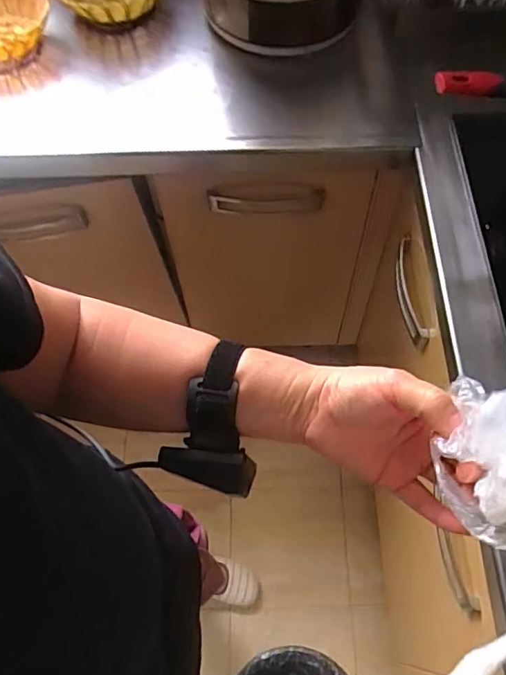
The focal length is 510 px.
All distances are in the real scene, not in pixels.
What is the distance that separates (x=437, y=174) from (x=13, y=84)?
78.2cm

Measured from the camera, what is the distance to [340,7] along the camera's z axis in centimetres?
90.8

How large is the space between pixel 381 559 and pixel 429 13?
117.8 centimetres

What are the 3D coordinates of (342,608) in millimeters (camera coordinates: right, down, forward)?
(225, 682, 1216)

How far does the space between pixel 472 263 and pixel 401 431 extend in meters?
0.532

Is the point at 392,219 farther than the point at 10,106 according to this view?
No

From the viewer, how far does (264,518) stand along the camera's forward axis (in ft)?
4.648

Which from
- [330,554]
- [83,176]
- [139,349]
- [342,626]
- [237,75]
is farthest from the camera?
[330,554]

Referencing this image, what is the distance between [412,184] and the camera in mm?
899

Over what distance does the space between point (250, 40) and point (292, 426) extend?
2.732 ft

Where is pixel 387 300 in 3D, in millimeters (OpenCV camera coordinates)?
(273, -70, 1046)

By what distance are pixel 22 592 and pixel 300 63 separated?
0.943 meters

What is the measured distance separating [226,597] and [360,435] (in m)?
1.057

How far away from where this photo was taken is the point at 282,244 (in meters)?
1.053

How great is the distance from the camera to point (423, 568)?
3.966ft

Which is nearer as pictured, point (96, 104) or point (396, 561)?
point (96, 104)

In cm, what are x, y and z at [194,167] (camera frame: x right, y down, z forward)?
(-9.9, -28.8, 93.1)

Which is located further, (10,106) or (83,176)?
(10,106)

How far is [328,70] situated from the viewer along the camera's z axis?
999mm

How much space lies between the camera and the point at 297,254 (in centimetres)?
106.5

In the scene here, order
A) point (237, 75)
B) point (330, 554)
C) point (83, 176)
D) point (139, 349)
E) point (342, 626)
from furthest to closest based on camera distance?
point (330, 554), point (342, 626), point (237, 75), point (83, 176), point (139, 349)

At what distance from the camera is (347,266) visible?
3.467 ft

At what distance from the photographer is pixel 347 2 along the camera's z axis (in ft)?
2.965
